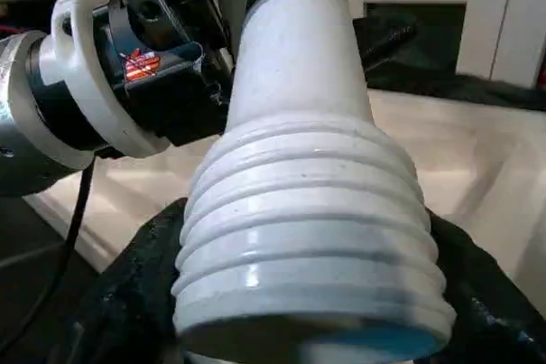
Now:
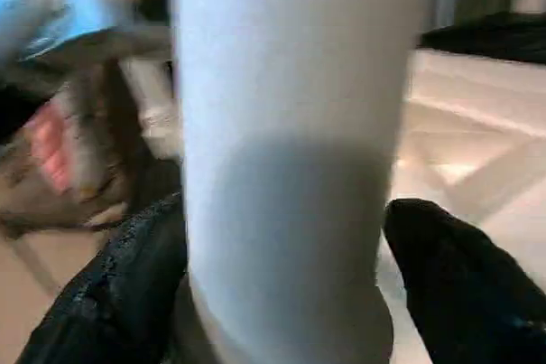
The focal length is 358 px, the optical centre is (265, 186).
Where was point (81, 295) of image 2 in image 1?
on the gripper
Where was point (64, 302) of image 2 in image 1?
on the gripper
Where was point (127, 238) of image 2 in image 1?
on the gripper
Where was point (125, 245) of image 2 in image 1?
on the gripper
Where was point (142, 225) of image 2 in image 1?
on the gripper
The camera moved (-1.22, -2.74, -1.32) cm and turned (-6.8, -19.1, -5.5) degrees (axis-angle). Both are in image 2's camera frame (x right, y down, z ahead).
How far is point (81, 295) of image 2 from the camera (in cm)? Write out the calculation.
In image 1: it moves with the camera, so can't triangulate
Depth ~ 6.1 cm
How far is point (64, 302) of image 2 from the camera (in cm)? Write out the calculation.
In image 1: it moves with the camera, so can't triangulate
Depth ~ 6.0 cm
